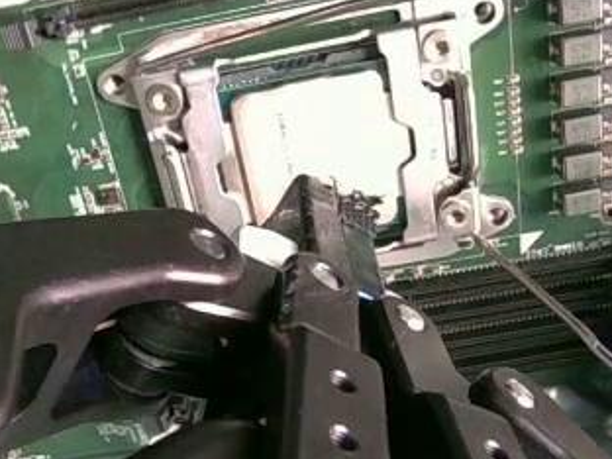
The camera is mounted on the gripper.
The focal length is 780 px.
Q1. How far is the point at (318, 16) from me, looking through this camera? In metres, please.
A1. Around 0.172 metres.

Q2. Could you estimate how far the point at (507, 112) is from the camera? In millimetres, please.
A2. About 208 millimetres.

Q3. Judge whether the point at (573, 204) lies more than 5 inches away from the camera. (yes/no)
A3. yes

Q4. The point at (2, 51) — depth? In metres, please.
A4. Somewhere near 0.194 metres.

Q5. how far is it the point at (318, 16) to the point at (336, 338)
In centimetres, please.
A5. Around 8.9 centimetres.

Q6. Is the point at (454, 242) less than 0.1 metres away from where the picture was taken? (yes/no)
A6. no

